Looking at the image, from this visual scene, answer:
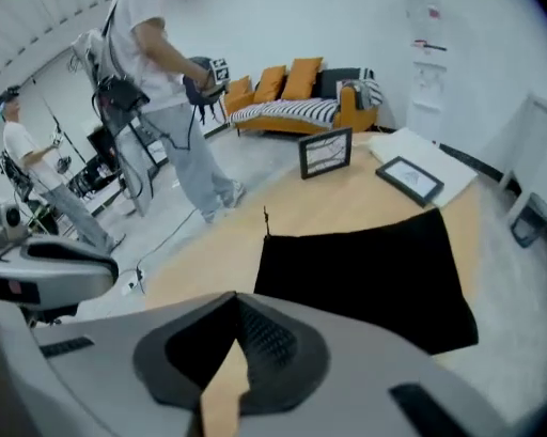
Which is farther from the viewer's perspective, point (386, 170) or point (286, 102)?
point (286, 102)

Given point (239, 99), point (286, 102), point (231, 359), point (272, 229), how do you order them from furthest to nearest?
point (239, 99)
point (286, 102)
point (272, 229)
point (231, 359)

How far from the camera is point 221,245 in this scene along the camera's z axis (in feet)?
1.098

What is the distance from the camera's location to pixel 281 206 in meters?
0.381

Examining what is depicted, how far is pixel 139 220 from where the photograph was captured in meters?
1.274

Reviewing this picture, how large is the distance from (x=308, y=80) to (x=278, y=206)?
1.712 metres

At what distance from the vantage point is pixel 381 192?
13.80 inches

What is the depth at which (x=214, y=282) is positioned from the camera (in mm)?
279

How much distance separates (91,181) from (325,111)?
3265mm

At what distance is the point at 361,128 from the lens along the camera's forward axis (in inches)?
47.66

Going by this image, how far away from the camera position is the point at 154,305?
0.257m

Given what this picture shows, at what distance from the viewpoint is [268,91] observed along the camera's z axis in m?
1.650

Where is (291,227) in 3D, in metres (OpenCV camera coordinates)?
(0.037, 0.018, 0.337)

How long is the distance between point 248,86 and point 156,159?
1.879 meters

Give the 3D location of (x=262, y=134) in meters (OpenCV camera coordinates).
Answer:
(-0.119, -1.127, 2.007)

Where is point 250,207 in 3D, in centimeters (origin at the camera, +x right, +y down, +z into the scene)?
(-5.6, -2.7, 39.6)

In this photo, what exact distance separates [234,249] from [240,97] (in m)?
2.302

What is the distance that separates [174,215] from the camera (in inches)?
47.52

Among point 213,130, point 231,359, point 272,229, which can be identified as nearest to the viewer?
point 231,359

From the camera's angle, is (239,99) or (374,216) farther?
(239,99)

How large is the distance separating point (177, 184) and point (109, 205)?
1.483m

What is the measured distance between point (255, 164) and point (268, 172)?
0.780ft
